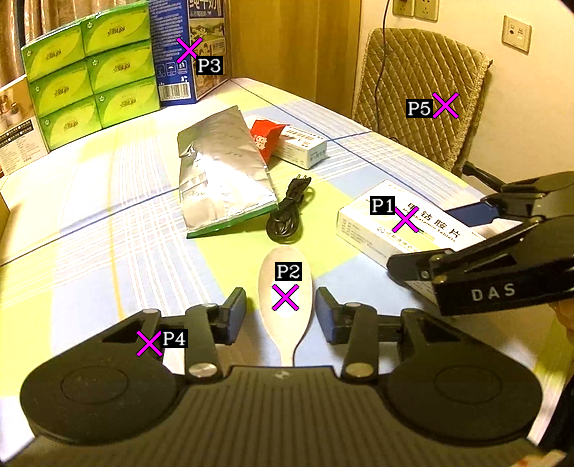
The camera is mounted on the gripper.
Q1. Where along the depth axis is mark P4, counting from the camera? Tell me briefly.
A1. The z-distance from the camera to mark P4 is 69 mm.

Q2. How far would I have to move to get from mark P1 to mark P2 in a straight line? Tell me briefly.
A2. A string stretched from mark P1 to mark P2 would measure 110 mm.

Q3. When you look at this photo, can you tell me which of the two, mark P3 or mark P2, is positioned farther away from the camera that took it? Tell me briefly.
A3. Comparing mark P3 with mark P2, the object at greater depth is mark P3.

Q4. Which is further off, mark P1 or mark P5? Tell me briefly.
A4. Comparing mark P5 and mark P1, the more distant object is mark P5.

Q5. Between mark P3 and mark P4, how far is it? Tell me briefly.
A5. The distance separating mark P4 and mark P3 is roughly 538 mm.

